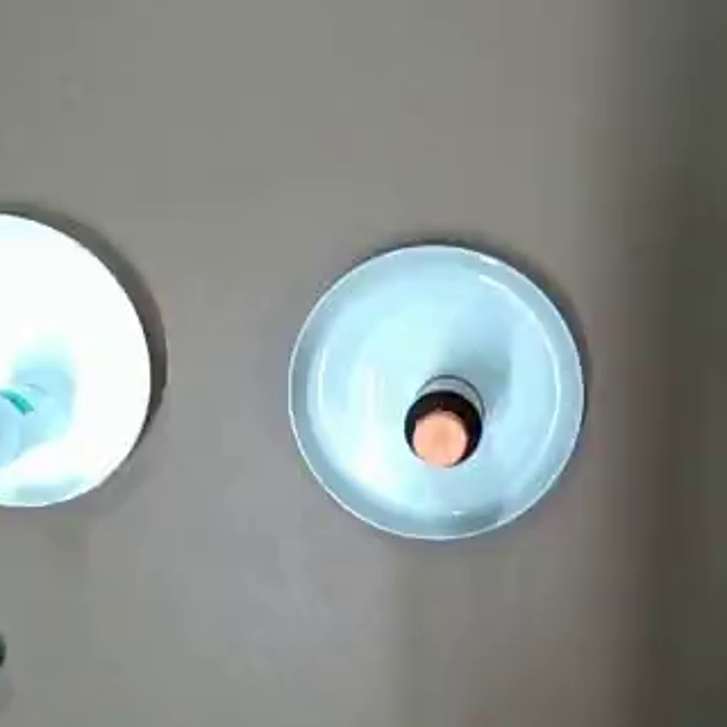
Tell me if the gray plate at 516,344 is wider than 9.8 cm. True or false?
true
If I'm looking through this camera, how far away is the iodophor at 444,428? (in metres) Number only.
0.470
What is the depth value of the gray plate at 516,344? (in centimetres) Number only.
55.3
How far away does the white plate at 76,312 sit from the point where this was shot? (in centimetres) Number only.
54.9
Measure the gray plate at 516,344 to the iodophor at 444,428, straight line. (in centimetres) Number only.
11.0
